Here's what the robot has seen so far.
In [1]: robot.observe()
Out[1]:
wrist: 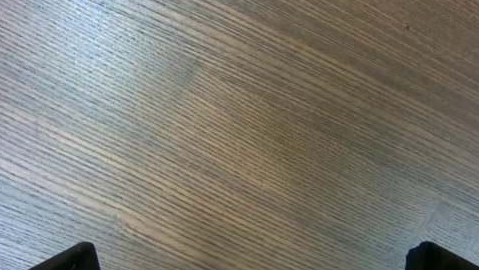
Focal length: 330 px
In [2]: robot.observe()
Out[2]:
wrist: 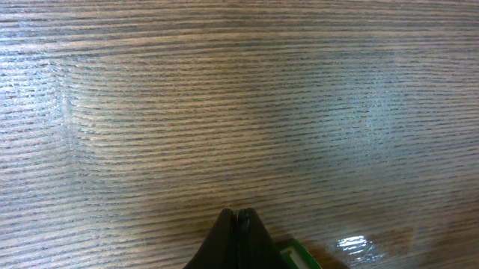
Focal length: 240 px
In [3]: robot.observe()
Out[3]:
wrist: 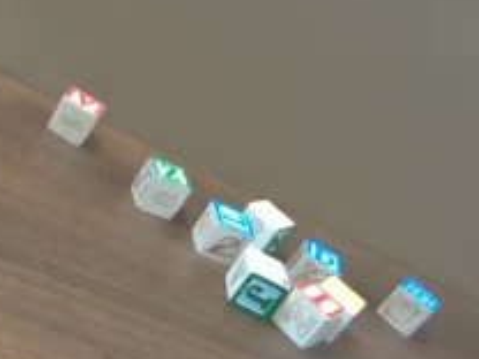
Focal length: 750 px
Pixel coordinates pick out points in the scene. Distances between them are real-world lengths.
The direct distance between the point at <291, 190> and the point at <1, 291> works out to 35.6 centimeters.
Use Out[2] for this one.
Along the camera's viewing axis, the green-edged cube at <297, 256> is 10.5 centimeters out.
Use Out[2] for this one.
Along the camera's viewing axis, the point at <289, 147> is 10.5 centimeters out.
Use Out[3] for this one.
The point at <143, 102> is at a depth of 62.7 centimeters.
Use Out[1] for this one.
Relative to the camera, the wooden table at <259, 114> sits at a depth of 17.7 centimeters.
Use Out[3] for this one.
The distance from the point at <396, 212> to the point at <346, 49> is 16.7 centimeters.
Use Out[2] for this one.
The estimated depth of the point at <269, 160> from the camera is 10.4 centimeters.
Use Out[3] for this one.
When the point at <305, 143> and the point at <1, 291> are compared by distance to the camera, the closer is the point at <1, 291>.
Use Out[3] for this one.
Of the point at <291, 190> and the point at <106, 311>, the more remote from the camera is the point at <291, 190>.
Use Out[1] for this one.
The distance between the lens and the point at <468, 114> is 18.4 centimeters.
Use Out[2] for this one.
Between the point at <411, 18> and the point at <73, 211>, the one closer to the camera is the point at <73, 211>.
